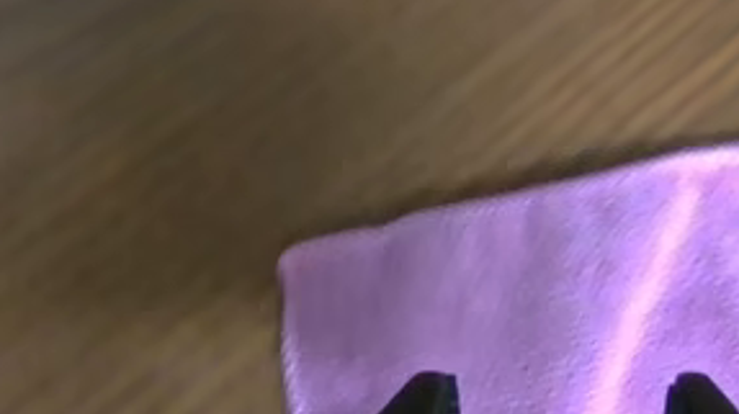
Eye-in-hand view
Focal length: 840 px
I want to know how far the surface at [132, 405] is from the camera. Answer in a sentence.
The distance from the camera to the surface at [132, 405] is 0.199 meters.

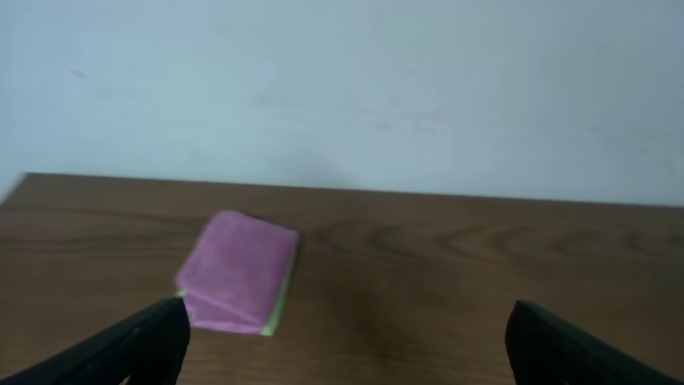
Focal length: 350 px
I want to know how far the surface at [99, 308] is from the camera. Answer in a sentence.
The distance from the camera to the surface at [99, 308] is 0.464 meters.

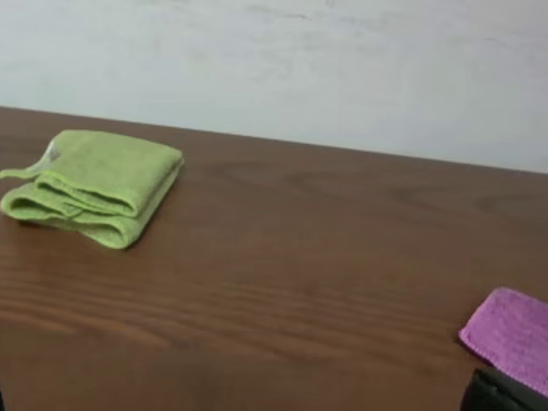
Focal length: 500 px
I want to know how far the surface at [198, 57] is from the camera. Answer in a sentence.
The distance from the camera to the surface at [198, 57] is 0.608 meters.

